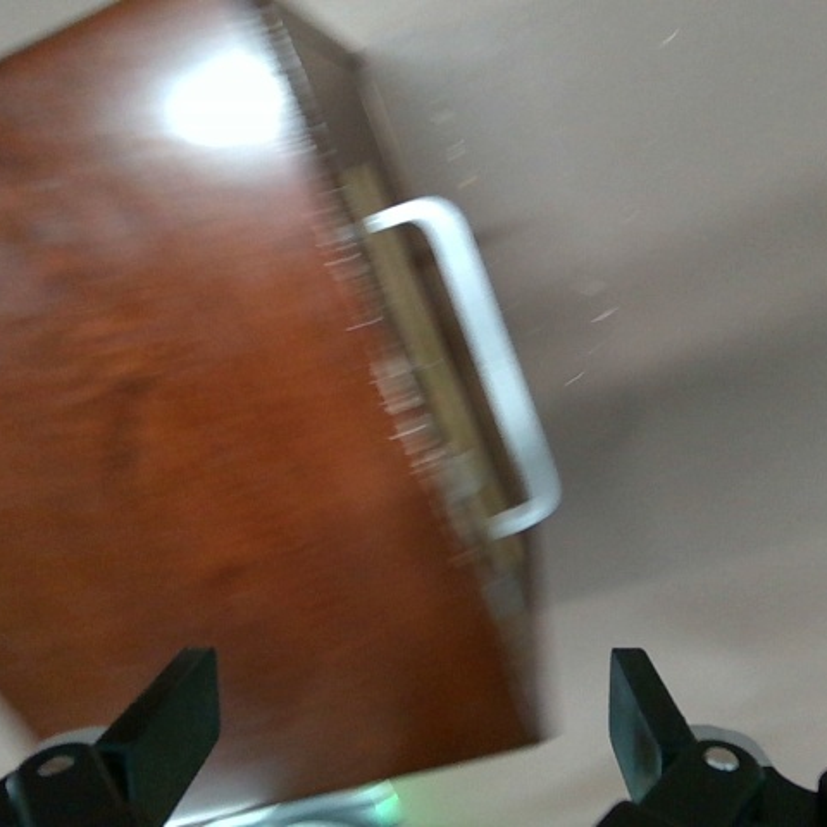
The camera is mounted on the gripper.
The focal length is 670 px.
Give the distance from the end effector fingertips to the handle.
Roughly 194 millimetres.

